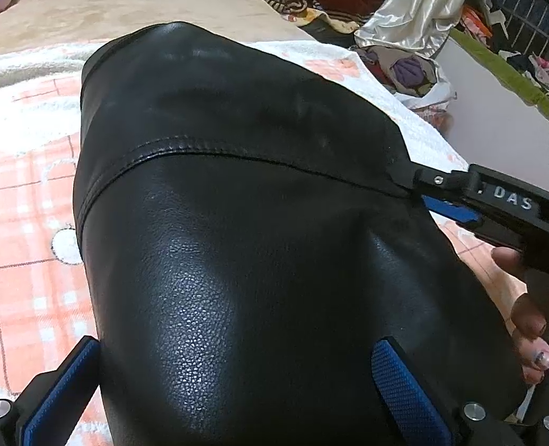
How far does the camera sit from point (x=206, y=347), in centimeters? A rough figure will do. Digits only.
8

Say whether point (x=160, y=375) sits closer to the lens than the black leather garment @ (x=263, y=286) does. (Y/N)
Y

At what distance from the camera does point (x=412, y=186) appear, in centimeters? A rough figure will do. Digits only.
20

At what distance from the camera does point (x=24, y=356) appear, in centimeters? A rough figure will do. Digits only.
12

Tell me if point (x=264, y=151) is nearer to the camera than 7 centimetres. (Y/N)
N

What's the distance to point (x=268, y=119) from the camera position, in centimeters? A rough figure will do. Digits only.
15

